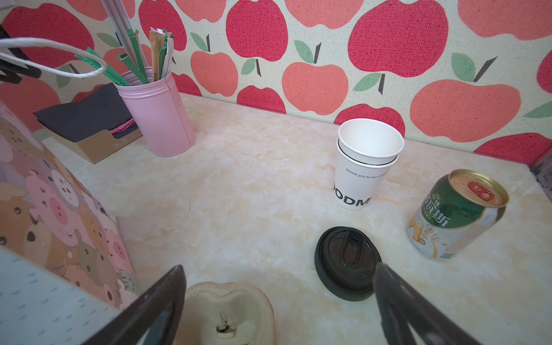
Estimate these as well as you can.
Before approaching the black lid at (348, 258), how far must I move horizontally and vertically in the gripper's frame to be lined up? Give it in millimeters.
It's 94 millimeters right and 133 millimeters down in the gripper's frame.
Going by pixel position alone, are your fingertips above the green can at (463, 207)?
No.
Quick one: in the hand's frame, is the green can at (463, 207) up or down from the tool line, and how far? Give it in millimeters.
The TCP, moving up or down in the gripper's frame to center on the green can at (463, 207), needs to go 50 millimeters down.
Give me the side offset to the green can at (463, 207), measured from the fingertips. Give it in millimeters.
Probably 208 millimeters right.
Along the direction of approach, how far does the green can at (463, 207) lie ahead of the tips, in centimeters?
About 10.8 centimeters.
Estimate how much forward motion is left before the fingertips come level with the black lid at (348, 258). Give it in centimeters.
Looks like 11.5 centimeters.
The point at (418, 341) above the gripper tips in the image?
No.
